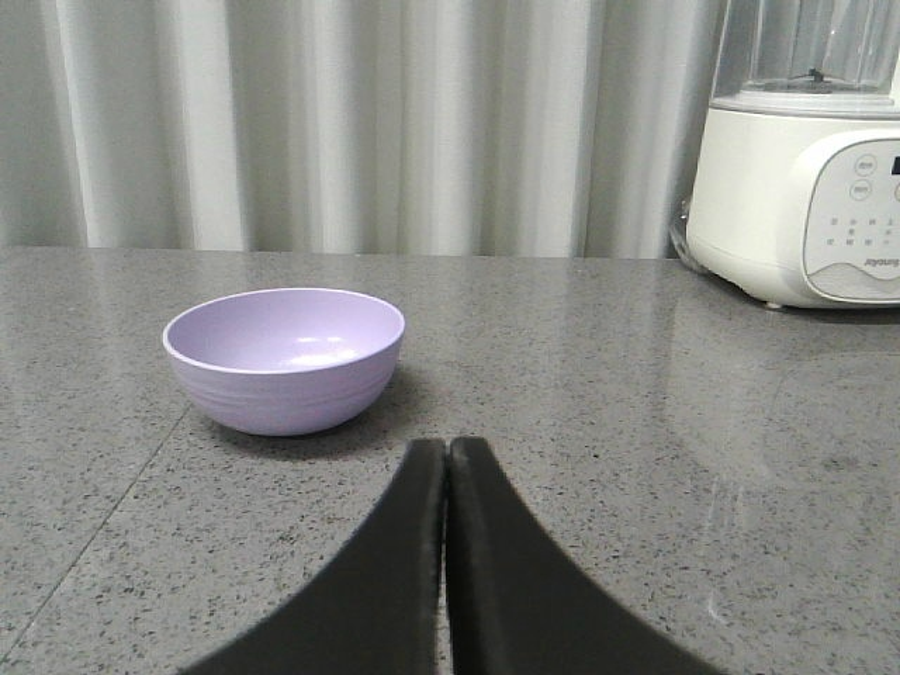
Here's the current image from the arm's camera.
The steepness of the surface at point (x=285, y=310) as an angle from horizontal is 68 deg.
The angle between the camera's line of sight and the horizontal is 22 deg.
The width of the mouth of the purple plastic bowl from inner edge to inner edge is 12.9 centimetres.
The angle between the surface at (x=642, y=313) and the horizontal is 0 deg.
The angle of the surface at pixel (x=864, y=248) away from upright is 2 deg.
